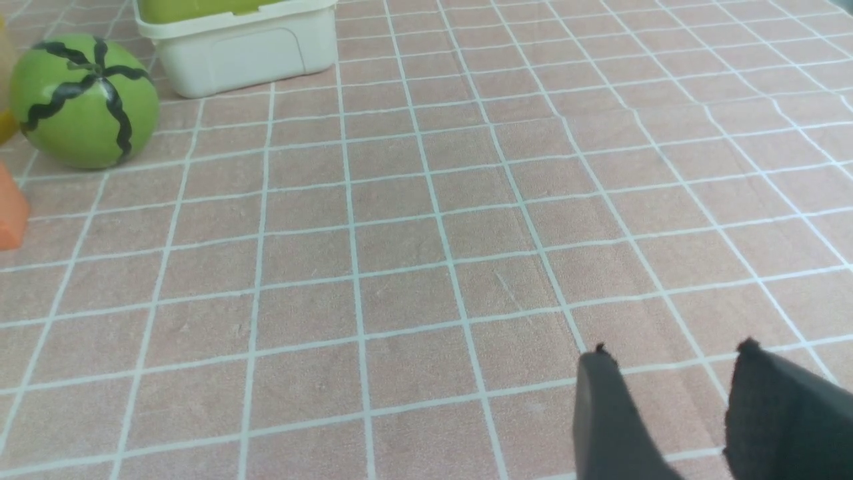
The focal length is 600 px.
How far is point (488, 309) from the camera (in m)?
0.277
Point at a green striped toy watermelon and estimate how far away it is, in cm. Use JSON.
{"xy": [83, 99], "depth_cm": 33.2}
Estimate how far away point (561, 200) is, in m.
0.329
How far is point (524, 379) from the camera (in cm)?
24.8
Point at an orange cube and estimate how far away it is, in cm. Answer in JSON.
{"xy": [10, 213], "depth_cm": 32.0}
